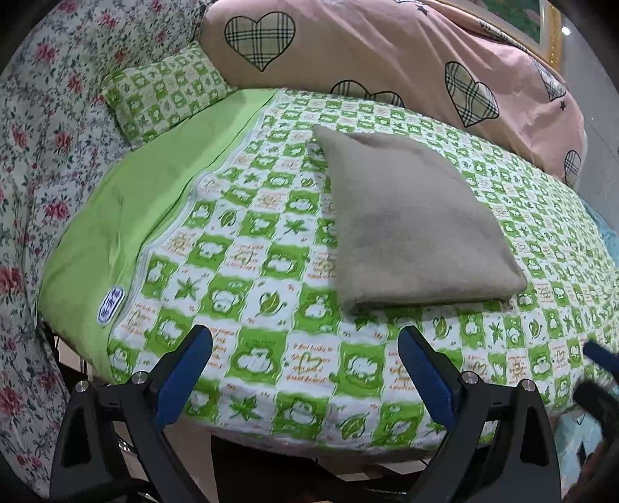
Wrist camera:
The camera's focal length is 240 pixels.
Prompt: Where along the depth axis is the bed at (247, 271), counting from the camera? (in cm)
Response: Approximately 23.6 cm.

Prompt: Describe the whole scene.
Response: A green and white checked cover with little cartoon prints is spread over a surface, and a plain greyish-beige fabric item lies on it. Pink fabric with plaid hearts is bunched along the back, while floral fabric and a small green patterned cushion are on the left. Dark gripper fingers with blue pads reach in from the bottom.

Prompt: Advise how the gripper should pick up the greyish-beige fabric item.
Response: Pinch an edge and lift gently.

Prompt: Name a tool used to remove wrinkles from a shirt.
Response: A clothes iron

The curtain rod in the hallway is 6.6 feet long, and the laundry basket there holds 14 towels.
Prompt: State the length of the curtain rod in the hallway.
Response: 6.6 feet

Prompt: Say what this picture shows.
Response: A robot gripper's view of a greyish-beige piece of fabric lying on a green and white patterned cover, with other patterned fabrics around it.

